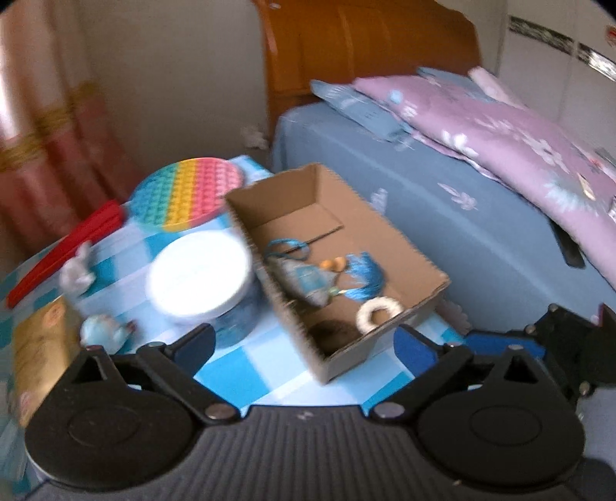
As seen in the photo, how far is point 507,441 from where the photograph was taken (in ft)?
0.131

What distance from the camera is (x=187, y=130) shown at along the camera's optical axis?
1030mm

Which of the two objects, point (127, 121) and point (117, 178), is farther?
point (127, 121)

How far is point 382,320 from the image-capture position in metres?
0.277

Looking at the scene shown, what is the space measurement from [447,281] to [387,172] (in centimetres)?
55.1

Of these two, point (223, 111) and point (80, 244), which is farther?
point (223, 111)

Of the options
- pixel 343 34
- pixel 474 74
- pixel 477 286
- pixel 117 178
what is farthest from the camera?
pixel 474 74

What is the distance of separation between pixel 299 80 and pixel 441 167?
650 millimetres

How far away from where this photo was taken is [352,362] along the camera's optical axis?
235 mm

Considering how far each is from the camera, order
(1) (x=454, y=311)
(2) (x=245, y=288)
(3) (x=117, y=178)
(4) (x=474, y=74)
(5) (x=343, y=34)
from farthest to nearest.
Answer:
(4) (x=474, y=74), (5) (x=343, y=34), (3) (x=117, y=178), (1) (x=454, y=311), (2) (x=245, y=288)

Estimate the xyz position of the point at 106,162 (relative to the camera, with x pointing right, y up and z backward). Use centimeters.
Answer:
(-59.4, 28.7, -66.8)

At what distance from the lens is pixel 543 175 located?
52.9 cm

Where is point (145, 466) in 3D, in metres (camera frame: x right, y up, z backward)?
(-0.030, -0.039, -0.037)

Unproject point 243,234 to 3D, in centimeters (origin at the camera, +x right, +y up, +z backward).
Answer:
(-6.2, 2.4, -28.2)

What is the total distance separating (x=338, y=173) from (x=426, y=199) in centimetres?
32.7

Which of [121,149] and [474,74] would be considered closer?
[121,149]

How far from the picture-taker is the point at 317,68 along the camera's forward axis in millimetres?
975

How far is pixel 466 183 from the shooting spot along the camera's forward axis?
0.675 m

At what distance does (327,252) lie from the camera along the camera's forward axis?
35.0cm

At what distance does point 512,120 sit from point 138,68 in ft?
4.396

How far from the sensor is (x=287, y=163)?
3.677 feet

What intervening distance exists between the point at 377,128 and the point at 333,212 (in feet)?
2.079

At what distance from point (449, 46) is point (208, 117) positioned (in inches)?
58.68
